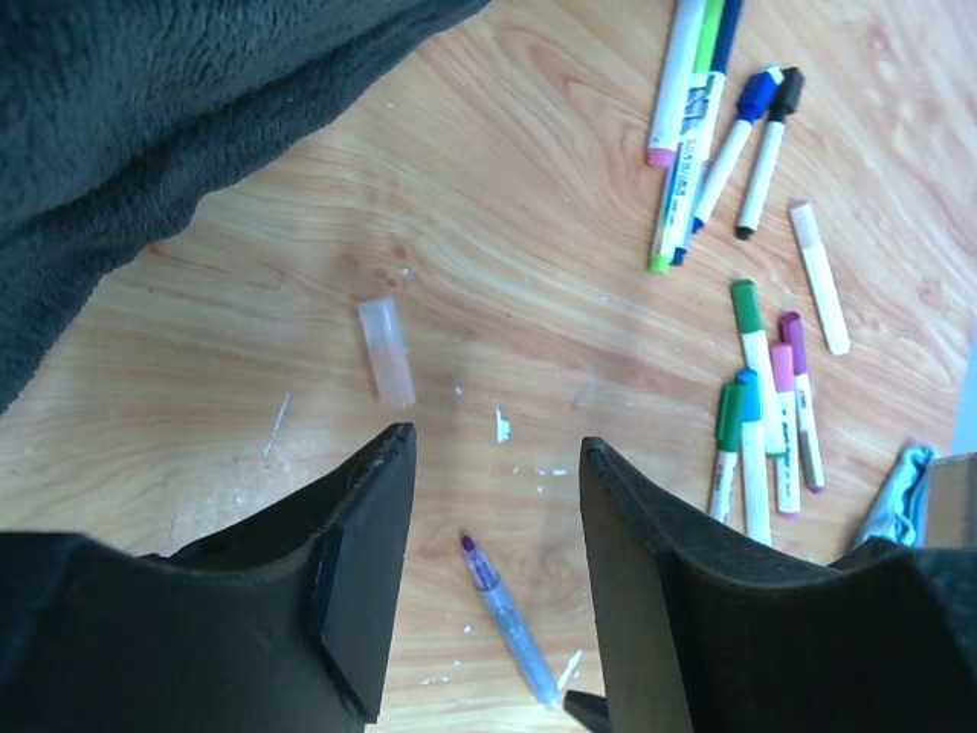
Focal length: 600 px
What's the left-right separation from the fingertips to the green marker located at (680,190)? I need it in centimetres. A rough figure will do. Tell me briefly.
Maybe 9 centimeters to the right.
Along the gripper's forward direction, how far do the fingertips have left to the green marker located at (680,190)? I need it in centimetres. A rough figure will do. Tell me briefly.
17 centimeters or so.
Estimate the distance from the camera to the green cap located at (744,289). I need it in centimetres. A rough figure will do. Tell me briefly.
That's 34 centimeters.
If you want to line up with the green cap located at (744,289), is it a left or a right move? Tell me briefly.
Right.
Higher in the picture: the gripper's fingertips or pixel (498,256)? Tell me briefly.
Pixel (498,256) is higher in the picture.
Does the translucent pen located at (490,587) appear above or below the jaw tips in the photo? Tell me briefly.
In the photo, the translucent pen located at (490,587) is below the jaw tips.
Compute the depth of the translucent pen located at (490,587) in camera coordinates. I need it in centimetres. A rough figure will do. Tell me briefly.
25 centimeters from the camera.
